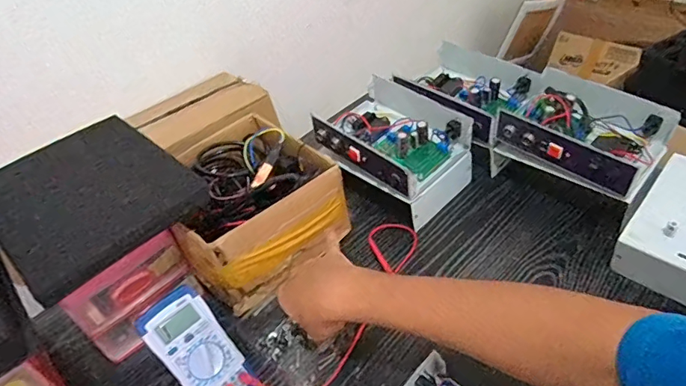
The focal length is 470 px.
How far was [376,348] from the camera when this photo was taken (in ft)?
1.844

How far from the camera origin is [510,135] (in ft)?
2.206

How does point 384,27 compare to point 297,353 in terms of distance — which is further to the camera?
point 384,27

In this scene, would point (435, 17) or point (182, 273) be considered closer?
point (182, 273)

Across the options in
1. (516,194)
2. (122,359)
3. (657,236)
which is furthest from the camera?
(516,194)

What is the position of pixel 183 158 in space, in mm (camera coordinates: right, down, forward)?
(-238, -52, 733)

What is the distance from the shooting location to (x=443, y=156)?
704 millimetres

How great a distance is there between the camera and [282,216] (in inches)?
23.54

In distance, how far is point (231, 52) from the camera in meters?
1.502

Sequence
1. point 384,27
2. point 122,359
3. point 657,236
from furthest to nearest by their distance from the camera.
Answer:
point 384,27, point 122,359, point 657,236

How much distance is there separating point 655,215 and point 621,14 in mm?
1594

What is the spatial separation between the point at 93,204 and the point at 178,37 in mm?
920

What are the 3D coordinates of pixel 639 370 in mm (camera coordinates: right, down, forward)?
(208, 125, 322)

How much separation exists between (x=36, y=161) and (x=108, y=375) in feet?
0.951

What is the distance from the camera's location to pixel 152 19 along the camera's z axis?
4.627 ft

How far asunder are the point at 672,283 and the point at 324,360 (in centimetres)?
41.9

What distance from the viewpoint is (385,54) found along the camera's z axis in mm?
1576

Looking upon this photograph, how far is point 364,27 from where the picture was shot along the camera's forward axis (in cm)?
153.1

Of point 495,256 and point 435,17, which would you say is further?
point 435,17

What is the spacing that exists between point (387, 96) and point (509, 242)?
318 mm

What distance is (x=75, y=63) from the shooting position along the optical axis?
1309 mm

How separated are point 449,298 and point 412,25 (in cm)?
140.9

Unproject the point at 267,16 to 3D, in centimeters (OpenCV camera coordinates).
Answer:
(-23.1, -54.7, 146.6)
